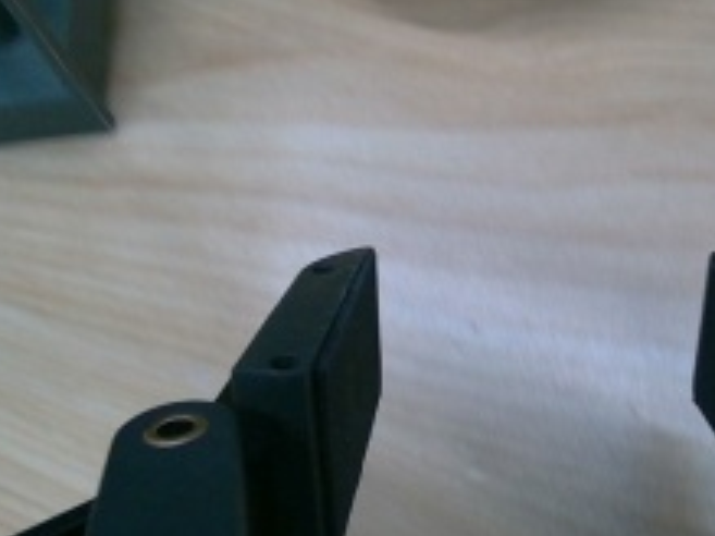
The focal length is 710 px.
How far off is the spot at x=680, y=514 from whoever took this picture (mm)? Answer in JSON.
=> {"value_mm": 115}
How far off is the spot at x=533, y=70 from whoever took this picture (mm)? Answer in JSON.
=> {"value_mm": 165}
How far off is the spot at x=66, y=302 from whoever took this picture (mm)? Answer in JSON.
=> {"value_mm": 167}
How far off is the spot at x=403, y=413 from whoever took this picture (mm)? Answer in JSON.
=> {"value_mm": 136}
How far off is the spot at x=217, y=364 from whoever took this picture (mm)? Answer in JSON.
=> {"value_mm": 151}
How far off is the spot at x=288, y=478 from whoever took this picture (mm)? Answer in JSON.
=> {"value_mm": 76}
